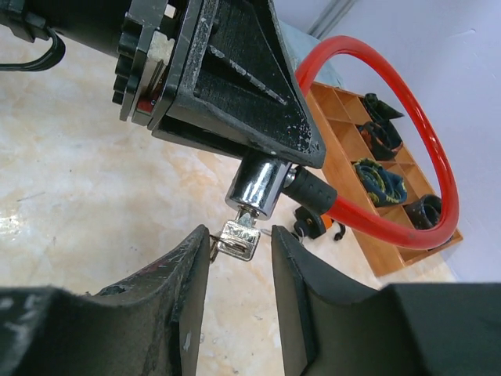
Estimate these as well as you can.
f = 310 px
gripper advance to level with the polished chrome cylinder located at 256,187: 1.5 cm
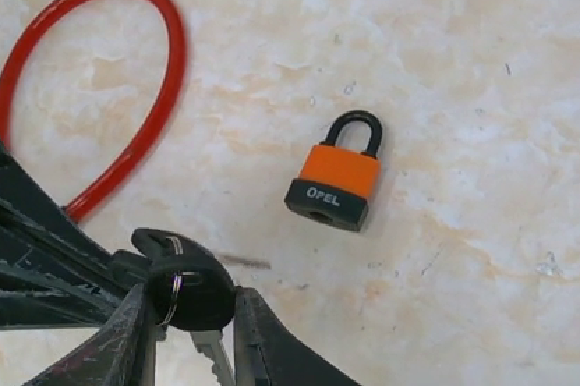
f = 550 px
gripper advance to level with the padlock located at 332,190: 13.2 cm
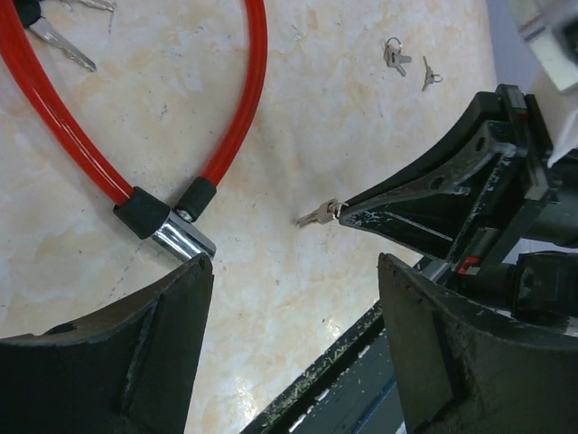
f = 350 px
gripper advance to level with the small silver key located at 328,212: 9.2 cm
